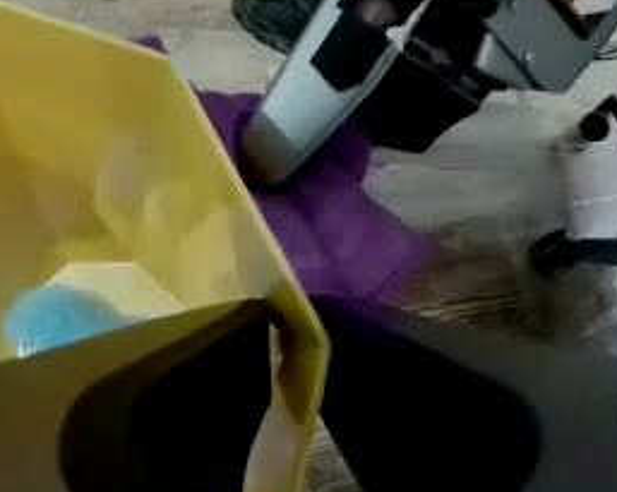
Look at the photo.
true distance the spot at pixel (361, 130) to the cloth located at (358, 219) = 0.04 meters
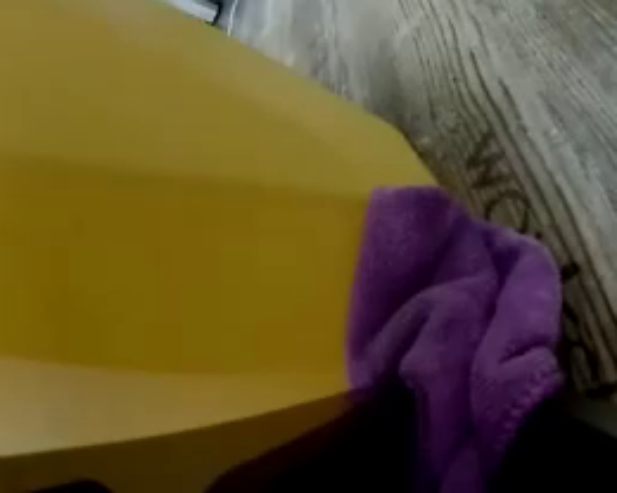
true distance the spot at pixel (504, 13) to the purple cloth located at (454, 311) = 0.14 meters
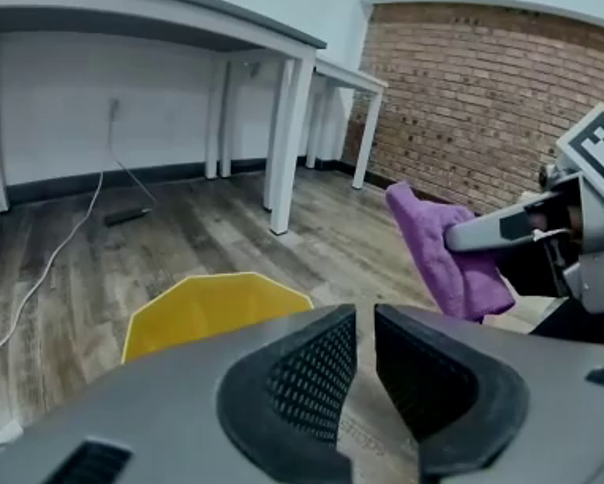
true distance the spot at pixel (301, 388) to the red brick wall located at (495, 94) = 1.64 meters
